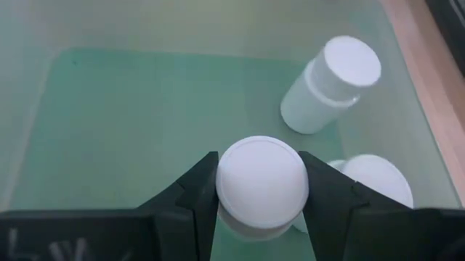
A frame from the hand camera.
How wide is the round cap seen at (262, 180), so I know how far to open the claw? Answer in mm. Return JSON.
=> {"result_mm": 33}
How far back from the lens is the round cap seen at (262, 180)? Answer in mm. Return JSON.
=> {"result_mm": 87}
